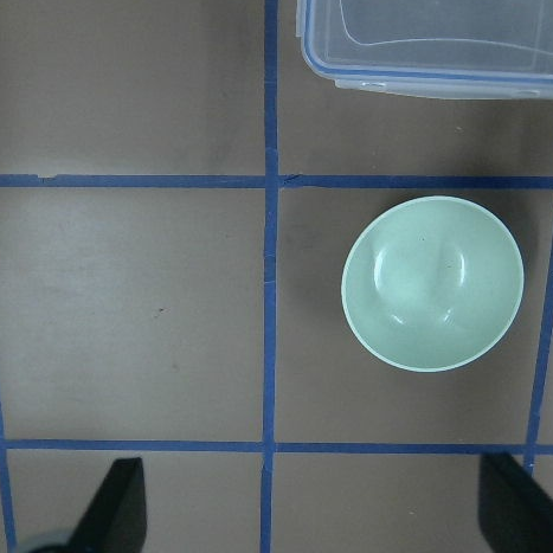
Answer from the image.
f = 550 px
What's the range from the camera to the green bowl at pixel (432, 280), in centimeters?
45.7 centimeters.
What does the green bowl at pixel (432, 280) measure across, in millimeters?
132 millimeters.
